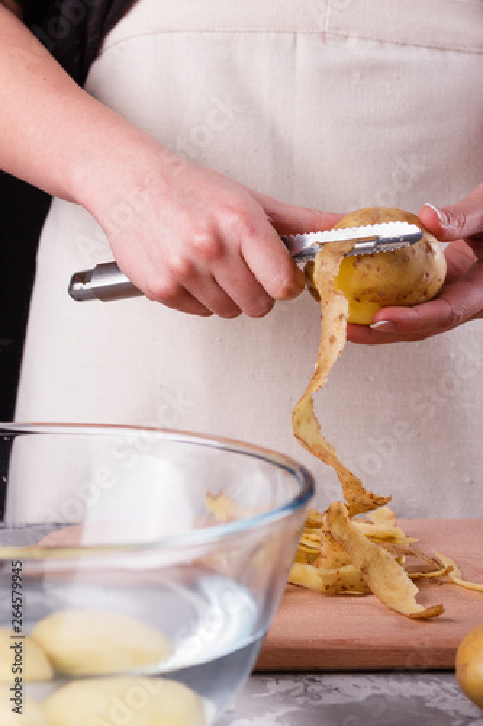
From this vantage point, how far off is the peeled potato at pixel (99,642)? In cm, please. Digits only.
63.2
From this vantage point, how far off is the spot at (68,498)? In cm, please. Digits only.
78.4
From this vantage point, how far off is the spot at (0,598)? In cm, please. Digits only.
66.7
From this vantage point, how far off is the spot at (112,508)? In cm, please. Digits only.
77.8
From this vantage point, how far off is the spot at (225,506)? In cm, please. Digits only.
73.6
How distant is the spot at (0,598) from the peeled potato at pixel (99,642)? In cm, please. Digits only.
6.4
